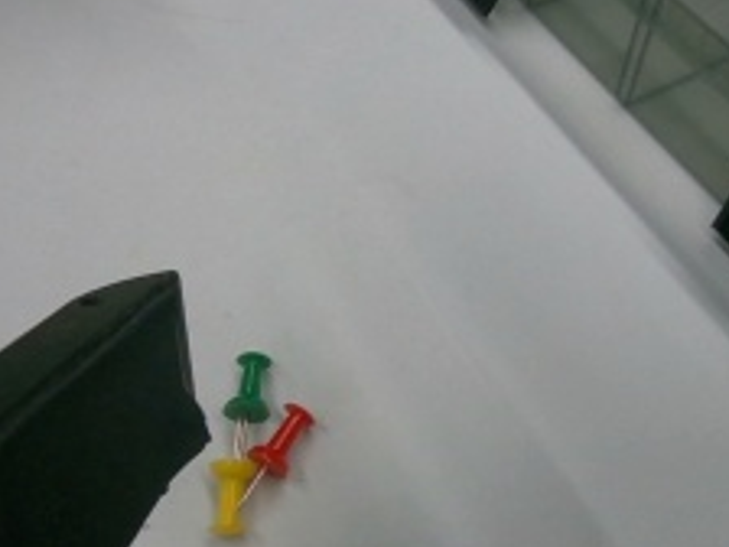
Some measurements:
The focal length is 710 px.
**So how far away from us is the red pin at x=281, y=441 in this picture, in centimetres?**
14.8 cm

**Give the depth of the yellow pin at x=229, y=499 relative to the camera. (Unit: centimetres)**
14.2 cm

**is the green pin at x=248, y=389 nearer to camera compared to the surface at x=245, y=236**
Yes

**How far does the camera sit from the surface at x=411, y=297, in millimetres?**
165 mm

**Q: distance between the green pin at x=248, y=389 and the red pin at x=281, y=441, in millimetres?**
13 mm

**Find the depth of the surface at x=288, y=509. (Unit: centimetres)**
14.4 cm

